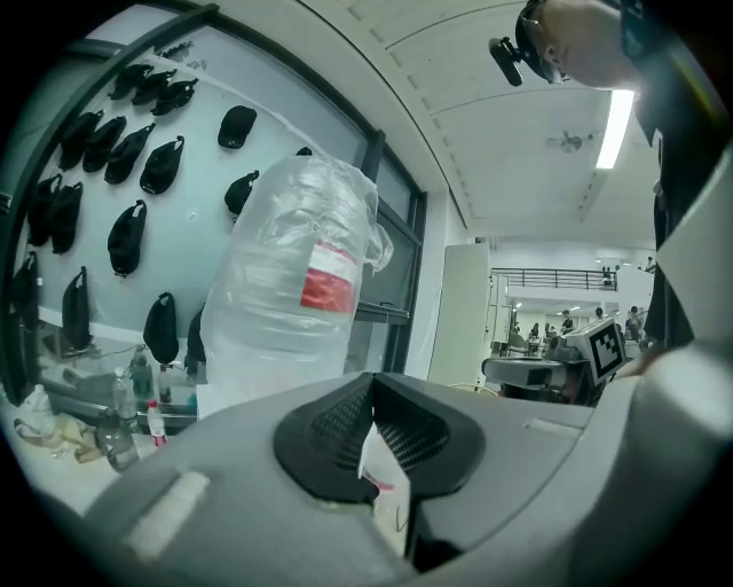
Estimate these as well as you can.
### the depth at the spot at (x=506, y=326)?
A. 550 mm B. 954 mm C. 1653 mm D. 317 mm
C

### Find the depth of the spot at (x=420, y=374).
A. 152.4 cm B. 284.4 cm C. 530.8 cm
A

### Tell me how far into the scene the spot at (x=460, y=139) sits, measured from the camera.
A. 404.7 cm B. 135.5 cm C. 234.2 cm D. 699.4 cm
B

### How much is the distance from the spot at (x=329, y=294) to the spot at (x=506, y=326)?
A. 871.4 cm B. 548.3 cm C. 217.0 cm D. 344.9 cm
C

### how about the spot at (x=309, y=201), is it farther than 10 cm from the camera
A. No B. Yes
B

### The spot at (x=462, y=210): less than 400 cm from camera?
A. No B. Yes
B

